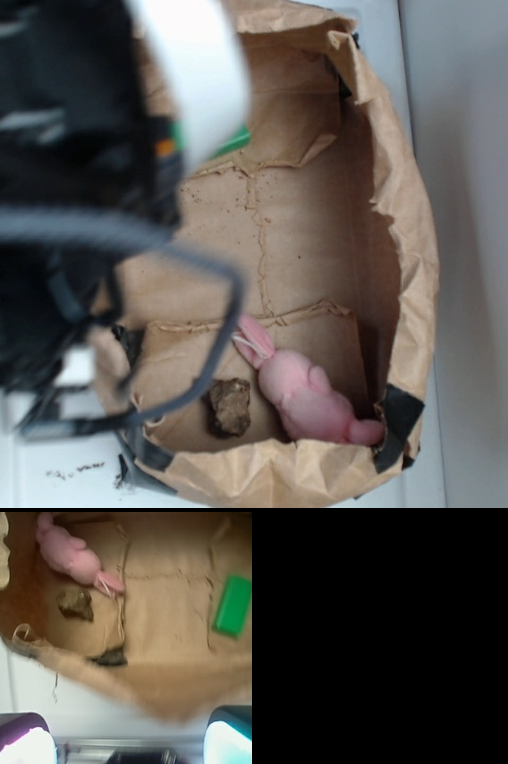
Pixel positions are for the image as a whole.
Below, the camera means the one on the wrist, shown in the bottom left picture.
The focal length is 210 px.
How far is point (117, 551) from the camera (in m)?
0.253
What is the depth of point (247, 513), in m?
0.234
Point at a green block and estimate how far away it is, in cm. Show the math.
Position in the image: (233, 605)
Edge pixels: (219, 601), (248, 610)
Apparent size = √((248 - 219)² + (610 - 601)²) = 30 px
True size ≈ 3.6 cm
Distance = focal length · true size / apparent size = 210 · 3.6 / 30 = 25.2 cm
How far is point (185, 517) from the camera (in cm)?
24.3
